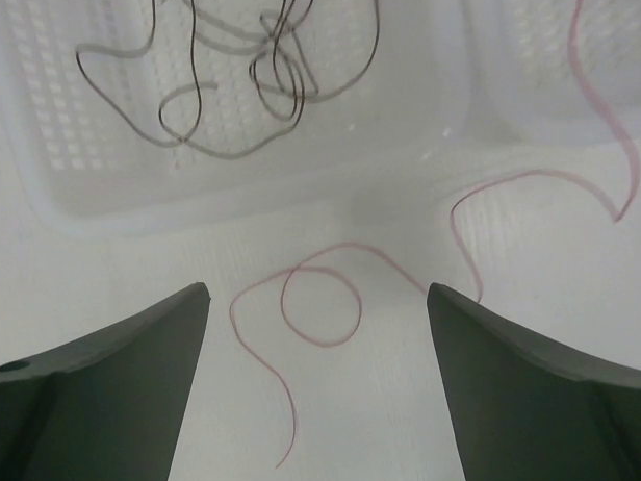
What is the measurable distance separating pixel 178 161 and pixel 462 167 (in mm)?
226

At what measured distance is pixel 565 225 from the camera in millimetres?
288

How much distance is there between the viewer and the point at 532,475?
7.8cm

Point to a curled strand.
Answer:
[324, 343]

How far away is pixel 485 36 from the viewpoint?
19.3cm

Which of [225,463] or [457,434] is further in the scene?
[225,463]

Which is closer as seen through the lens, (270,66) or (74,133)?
(74,133)

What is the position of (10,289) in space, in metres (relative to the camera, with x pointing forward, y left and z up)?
(0.392, 0.304, -0.049)

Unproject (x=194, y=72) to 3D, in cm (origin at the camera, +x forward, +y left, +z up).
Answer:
(32.2, 10.0, 13.3)

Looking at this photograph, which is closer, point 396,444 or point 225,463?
point 396,444

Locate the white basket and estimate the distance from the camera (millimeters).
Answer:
(78, 203), 261 millimeters

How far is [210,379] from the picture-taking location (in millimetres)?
356

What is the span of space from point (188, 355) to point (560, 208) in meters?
0.272

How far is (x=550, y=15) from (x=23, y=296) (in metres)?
0.502

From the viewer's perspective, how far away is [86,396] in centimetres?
7.3

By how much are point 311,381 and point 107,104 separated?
270 mm

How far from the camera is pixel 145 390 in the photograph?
9.7 centimetres

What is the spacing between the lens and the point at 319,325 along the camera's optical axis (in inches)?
13.03

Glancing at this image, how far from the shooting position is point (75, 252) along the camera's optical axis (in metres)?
0.372
